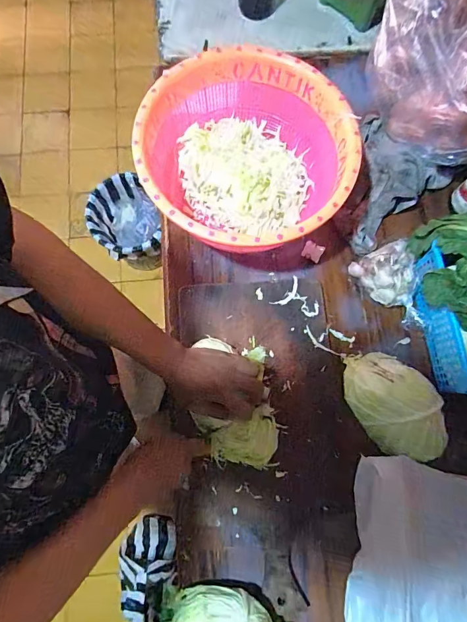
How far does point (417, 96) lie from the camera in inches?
24.72

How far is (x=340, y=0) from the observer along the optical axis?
2.430 ft

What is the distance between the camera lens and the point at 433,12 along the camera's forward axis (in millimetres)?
569

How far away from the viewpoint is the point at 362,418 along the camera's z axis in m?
0.565

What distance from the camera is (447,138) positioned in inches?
23.80

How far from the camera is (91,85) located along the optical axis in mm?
1618

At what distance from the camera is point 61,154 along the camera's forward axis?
157.3 centimetres

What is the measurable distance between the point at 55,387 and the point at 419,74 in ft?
2.301

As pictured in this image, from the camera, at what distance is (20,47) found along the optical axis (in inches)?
68.66

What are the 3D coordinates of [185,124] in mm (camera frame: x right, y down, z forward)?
(-83, -316, 639)

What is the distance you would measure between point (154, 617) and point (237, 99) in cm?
126.5

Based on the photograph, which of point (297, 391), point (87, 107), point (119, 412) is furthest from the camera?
point (87, 107)

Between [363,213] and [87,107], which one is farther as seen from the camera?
[87,107]

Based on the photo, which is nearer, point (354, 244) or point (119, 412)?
point (119, 412)

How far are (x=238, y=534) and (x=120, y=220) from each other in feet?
3.496

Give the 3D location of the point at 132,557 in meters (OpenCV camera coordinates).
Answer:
(-0.281, 0.690, 0.998)

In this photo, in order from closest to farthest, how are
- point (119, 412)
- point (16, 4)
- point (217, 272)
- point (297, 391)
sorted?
point (119, 412), point (297, 391), point (217, 272), point (16, 4)

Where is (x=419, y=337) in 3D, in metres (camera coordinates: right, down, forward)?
(0.310, 0.045, 0.614)

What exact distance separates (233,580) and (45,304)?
0.463 meters

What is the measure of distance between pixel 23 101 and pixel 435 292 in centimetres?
179.3

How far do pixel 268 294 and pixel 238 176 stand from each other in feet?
0.669

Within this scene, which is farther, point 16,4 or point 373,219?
point 16,4

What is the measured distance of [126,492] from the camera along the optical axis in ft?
1.434
